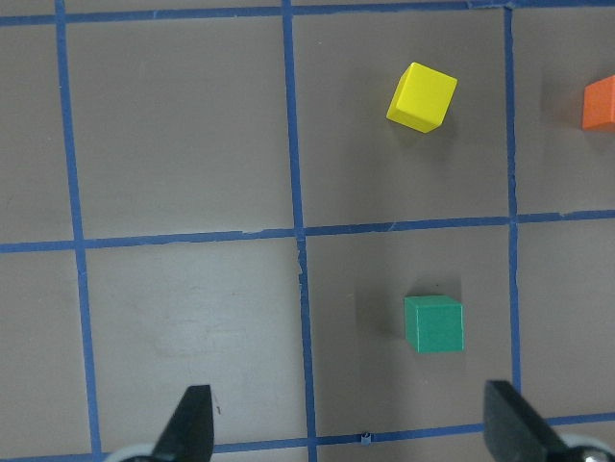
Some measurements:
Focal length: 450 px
Input: From this photo, how wide is the yellow cube seen at (424, 93)? (in cm)
Output: It measures about 5 cm.
Input: Measure the width of the green cube seen at (434, 317) from the image. (in cm)
Output: About 6 cm, judging by the image.
Input: What's the range from the camera to the small solid matte red cube seen at (599, 105)? (in cm)
Output: Maybe 47 cm.
